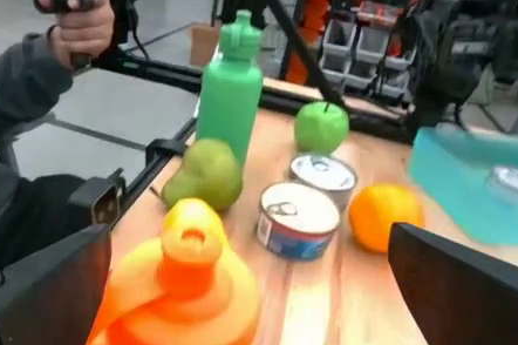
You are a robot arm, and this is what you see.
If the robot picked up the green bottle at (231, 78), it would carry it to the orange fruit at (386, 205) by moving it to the right in the frame.
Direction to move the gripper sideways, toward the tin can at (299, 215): right.
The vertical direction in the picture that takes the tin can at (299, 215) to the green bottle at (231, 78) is up.
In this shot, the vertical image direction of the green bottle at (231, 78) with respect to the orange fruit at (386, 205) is up.
